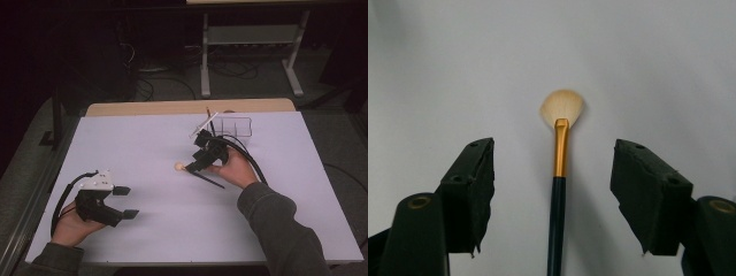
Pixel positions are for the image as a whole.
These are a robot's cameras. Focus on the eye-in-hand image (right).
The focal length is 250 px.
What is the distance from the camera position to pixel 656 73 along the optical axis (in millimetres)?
164

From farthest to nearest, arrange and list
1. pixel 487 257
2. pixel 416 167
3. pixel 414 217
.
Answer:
pixel 416 167 > pixel 487 257 > pixel 414 217

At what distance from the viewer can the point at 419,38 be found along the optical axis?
0.630 ft

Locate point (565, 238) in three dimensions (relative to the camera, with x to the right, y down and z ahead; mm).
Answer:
(7, 55, 136)

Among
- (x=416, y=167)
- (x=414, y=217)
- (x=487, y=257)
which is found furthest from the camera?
(x=416, y=167)

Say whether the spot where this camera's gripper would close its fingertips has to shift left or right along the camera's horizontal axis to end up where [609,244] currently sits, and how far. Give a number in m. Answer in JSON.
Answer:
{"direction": "right", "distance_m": 0.032}

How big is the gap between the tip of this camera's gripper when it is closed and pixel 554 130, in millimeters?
42

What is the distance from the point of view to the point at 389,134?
16.7cm

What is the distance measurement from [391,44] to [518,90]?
121 millimetres

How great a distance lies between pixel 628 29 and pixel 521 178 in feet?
0.41

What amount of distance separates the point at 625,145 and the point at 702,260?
4.4 cm

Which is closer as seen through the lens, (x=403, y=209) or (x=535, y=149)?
(x=403, y=209)

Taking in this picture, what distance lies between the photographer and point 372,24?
0.20 metres

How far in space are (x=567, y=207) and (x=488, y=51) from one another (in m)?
0.12

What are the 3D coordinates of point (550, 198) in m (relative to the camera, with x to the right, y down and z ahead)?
(-0.001, 0.035, 0.144)

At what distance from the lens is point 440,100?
17.1 centimetres

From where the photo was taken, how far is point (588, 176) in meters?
0.15

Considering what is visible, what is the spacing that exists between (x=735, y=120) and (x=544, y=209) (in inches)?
4.70

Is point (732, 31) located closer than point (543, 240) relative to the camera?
No

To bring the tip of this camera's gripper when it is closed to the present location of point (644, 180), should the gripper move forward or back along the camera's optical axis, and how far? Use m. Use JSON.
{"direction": "back", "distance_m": 0.033}

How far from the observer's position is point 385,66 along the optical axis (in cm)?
18.6

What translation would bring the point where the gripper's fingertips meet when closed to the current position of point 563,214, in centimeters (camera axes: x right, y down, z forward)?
(0.7, 3.5, 2.3)

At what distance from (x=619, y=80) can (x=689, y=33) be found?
5.7 centimetres

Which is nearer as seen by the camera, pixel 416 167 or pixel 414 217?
pixel 414 217

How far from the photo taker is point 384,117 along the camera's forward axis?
0.17 metres

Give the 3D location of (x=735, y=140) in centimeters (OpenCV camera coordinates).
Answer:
(10.1, 0.2, 14.7)

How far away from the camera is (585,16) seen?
18.3cm
